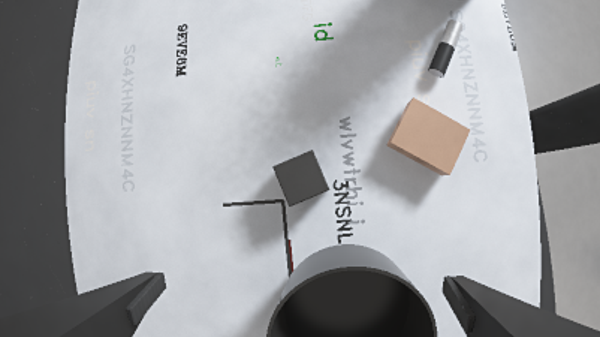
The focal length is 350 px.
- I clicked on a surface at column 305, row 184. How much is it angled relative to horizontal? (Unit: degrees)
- Around 0 deg
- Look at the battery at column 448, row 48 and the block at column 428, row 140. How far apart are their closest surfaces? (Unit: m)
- Around 0.032 m
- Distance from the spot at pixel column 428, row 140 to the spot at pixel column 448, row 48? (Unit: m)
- Around 0.078 m
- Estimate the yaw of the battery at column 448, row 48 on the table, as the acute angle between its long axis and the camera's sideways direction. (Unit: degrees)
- Around 64 deg
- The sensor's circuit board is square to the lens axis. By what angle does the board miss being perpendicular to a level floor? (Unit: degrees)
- Around 85 deg
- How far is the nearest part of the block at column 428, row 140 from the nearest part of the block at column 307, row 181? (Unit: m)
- Around 0.053 m
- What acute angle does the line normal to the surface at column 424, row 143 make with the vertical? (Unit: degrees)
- Around 0 deg
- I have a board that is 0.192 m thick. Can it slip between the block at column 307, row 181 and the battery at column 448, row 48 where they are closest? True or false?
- False
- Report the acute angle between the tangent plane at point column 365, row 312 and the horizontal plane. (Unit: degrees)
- Around 0 deg
